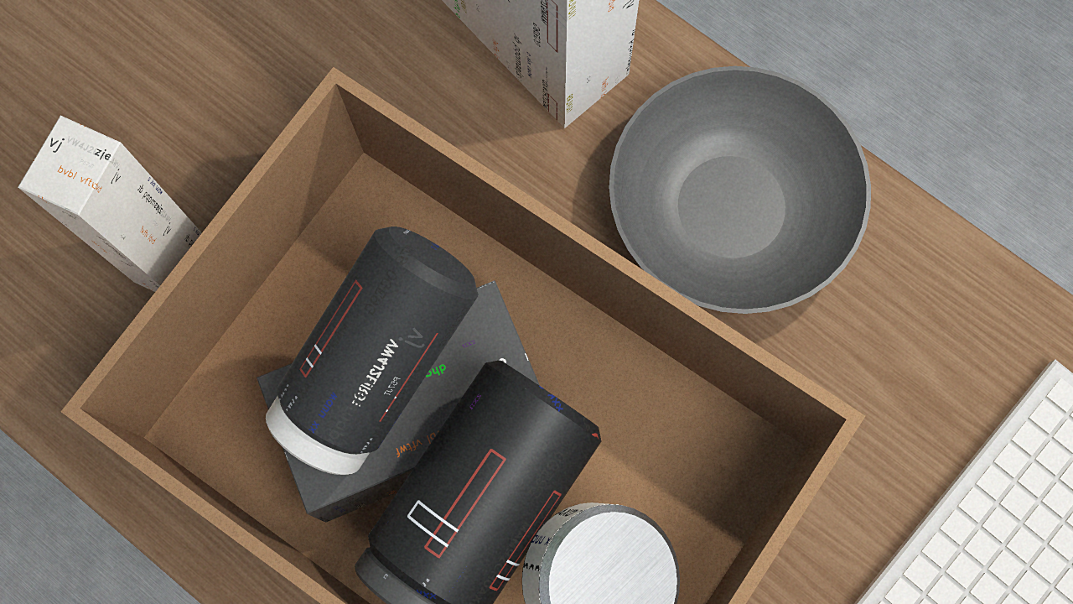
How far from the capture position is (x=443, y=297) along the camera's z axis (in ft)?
2.258

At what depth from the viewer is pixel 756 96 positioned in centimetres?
86.8

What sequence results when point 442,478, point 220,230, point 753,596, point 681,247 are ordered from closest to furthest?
point 442,478 < point 220,230 < point 753,596 < point 681,247

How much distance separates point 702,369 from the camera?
82.6 cm

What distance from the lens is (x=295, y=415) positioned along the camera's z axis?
70.7 centimetres

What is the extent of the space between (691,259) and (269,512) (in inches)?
12.90

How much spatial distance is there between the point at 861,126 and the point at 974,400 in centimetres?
103.2

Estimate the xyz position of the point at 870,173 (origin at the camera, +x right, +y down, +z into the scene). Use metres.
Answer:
(0.233, -0.090, 0.883)

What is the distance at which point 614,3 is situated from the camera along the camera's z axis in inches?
30.31

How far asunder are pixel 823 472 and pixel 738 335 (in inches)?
3.59

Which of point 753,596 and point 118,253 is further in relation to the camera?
point 753,596

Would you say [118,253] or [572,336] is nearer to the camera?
[118,253]

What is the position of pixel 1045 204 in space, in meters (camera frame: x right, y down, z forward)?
(0.714, -0.137, 1.777)

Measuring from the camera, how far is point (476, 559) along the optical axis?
0.691 meters

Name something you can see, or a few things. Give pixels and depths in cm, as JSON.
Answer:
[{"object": "jar", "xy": [478, 493], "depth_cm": 69.0}]

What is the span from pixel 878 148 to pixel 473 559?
127.8cm

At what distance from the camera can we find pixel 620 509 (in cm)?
70.2

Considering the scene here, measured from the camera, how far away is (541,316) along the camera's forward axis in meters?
0.858
